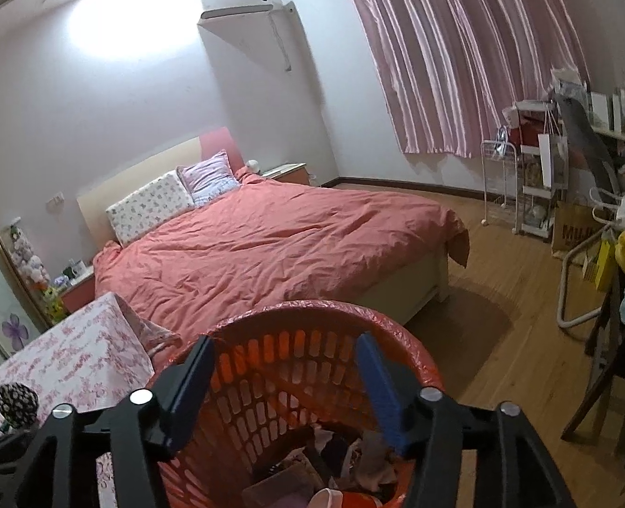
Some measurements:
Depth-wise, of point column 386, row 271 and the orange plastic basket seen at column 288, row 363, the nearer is the orange plastic basket seen at column 288, row 363.
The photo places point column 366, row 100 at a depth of 8 feet.
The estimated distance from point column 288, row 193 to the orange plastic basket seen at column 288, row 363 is 5 feet.
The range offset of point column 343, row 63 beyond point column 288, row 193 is 2 feet.
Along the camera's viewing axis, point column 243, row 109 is 8 feet out.
